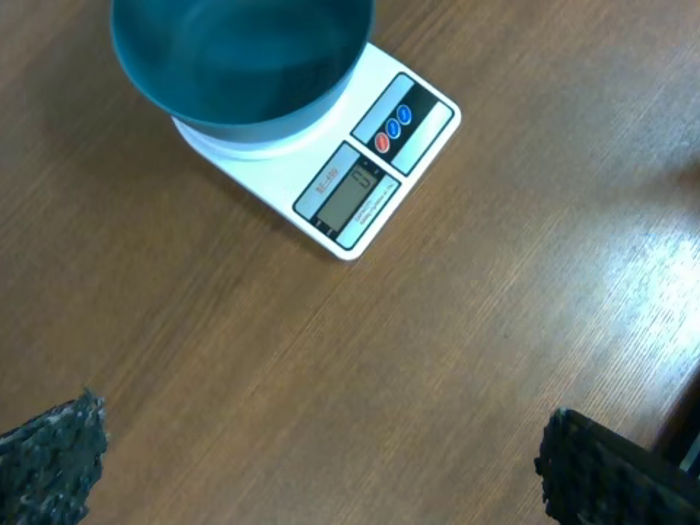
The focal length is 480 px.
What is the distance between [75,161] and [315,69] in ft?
0.701

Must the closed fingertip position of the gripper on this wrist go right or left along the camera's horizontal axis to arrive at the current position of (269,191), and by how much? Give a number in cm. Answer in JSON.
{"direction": "left", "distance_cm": 5.6}

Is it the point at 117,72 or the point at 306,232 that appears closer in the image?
the point at 306,232

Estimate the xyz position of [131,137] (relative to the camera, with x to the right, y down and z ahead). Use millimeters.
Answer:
(-182, -104, 387)

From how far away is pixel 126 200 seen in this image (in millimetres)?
376

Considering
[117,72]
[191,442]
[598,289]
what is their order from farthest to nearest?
[117,72] > [598,289] > [191,442]

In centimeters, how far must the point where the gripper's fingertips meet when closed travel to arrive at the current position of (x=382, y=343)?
26.5

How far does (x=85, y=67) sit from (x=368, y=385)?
35.9 cm

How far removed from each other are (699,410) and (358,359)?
244mm

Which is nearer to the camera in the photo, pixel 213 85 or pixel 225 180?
pixel 213 85

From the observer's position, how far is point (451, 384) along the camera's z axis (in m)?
0.352

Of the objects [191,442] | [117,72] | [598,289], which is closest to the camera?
[191,442]

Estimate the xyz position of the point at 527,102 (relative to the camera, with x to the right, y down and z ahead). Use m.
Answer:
(0.145, -0.131, 0.394)

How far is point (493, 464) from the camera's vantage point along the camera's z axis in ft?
1.121

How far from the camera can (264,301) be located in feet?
1.187

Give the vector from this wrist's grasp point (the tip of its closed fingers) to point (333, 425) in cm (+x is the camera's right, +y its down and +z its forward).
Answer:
(-0.8, 8.5, 25.0)

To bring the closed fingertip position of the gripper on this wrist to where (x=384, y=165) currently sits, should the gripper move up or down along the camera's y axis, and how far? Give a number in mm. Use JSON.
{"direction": "up", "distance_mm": 108}

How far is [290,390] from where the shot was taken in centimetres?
35.0

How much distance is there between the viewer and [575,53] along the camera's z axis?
403mm

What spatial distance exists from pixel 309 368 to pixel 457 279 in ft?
0.428

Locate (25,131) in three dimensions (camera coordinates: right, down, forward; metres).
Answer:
(-0.276, -0.111, 0.387)

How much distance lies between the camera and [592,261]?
0.370 meters

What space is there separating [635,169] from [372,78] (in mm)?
221

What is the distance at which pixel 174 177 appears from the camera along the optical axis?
1.247ft

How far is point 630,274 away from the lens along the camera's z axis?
14.48 inches

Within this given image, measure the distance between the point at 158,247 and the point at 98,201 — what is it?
0.213ft
